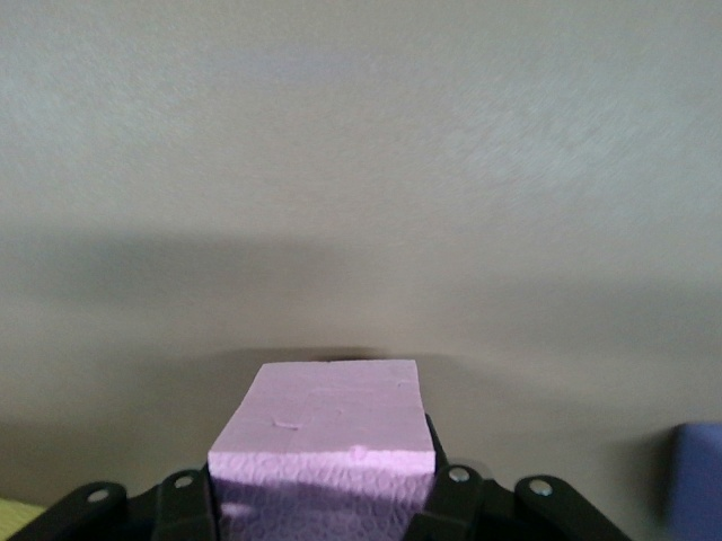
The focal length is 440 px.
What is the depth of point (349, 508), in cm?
10.8
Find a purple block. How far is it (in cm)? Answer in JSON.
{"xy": [322, 455], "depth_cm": 10.6}
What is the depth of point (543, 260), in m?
0.192
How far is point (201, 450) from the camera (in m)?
0.204
